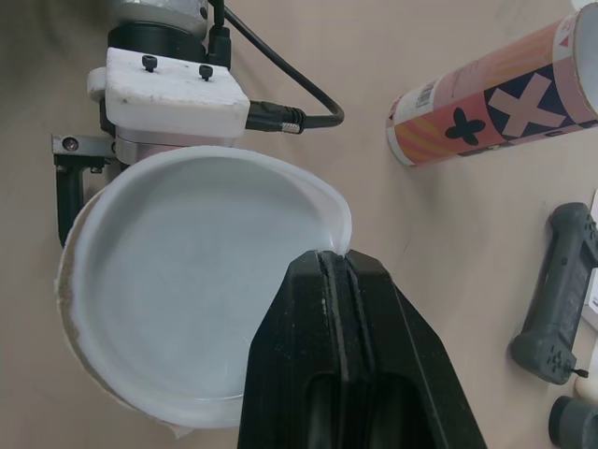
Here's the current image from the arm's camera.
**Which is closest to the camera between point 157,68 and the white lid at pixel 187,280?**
the white lid at pixel 187,280

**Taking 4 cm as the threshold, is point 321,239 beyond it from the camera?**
yes

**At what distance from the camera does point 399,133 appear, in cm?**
31.4 cm

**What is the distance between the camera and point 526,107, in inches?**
8.8 in

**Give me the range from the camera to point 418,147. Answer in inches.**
12.0 in

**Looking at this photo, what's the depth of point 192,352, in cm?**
9.6 cm

